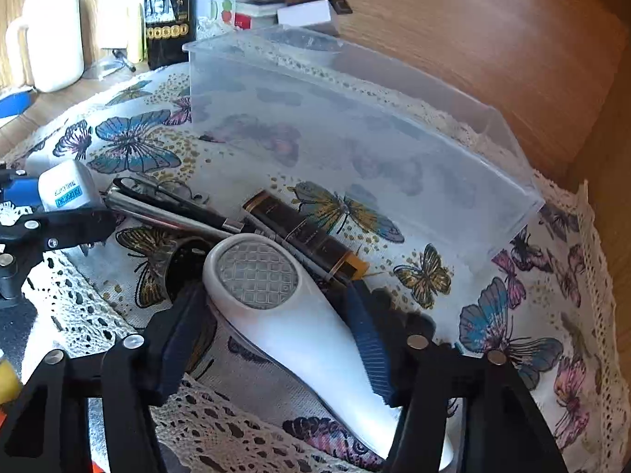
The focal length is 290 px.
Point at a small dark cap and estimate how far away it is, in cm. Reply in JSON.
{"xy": [184, 267], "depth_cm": 13.8}
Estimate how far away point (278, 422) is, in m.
0.095
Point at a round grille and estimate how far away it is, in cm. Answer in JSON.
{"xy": [281, 304], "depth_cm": 10.1}
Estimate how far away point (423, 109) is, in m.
0.304
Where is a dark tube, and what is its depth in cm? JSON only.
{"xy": [304, 234], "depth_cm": 15.6}
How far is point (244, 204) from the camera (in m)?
0.175
